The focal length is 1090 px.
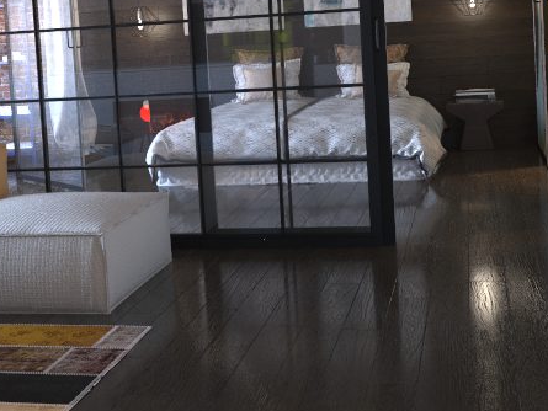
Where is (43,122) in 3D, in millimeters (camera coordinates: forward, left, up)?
(5786, 1238, 444)

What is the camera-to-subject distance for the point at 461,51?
9.48 meters

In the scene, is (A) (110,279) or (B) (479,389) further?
(A) (110,279)

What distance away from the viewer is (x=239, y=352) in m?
3.91

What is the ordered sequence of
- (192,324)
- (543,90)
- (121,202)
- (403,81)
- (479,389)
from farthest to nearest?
(403,81), (543,90), (121,202), (192,324), (479,389)

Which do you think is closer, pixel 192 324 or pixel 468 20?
pixel 192 324

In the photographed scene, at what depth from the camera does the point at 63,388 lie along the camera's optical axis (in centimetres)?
356

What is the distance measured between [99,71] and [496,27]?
4.72m

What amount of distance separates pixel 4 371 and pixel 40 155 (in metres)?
2.26

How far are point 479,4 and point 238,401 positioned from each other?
21.9 ft

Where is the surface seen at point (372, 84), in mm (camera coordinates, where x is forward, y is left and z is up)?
(5442, -484, 601)

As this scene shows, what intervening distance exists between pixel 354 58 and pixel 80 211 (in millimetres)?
1619

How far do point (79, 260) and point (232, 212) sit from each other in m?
1.38

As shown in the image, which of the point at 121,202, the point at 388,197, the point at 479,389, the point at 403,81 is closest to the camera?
the point at 479,389

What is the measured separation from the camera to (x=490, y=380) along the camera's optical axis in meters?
3.53

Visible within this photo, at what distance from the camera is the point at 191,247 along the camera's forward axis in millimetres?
5749

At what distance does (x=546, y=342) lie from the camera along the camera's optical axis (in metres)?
3.89

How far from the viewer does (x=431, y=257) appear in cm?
528

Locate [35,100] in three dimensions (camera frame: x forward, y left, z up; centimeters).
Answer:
(577, 128, 56)

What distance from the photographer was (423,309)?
438cm

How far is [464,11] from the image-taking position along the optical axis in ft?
30.9

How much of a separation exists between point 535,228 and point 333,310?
1.86 metres

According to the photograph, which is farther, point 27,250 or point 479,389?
point 27,250
